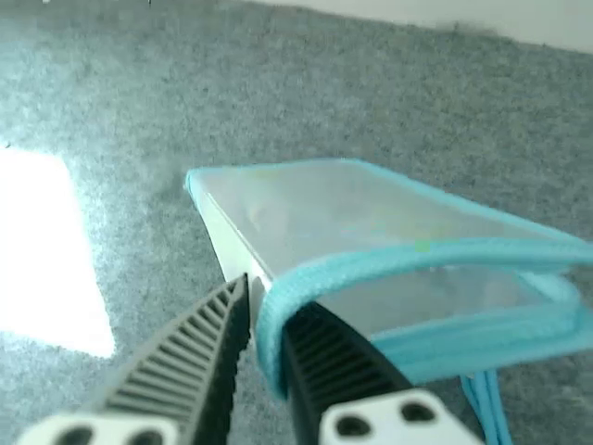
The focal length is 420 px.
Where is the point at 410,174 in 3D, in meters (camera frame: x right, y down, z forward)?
(0.080, -0.035, 0.291)

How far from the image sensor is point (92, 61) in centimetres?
35.0

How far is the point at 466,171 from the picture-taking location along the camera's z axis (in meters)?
0.290

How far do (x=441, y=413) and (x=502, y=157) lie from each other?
26.5cm

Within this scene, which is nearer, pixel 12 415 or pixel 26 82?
pixel 12 415

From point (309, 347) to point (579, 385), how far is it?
0.687 feet

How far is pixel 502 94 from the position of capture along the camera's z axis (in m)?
0.319

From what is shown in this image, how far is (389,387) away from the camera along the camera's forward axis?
8.3cm

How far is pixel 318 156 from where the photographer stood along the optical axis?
30.0 cm

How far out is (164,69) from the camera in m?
0.343

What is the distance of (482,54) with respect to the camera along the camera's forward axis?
13.37 inches

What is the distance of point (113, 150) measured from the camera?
30.9cm

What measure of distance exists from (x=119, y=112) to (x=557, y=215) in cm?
32.3

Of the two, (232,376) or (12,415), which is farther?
(12,415)

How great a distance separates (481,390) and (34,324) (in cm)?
25.9

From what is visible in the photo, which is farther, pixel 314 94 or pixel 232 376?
pixel 314 94

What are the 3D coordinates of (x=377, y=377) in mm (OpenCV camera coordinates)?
(17, 31, 85)
